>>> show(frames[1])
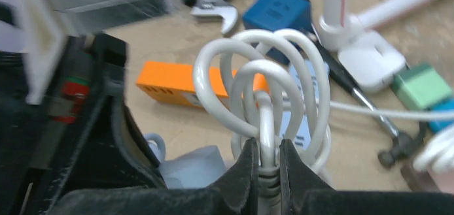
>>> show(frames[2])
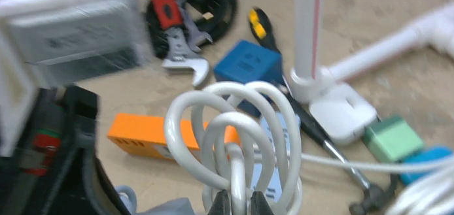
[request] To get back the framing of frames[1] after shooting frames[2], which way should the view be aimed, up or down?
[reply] down
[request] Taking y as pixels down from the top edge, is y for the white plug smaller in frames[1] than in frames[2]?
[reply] yes
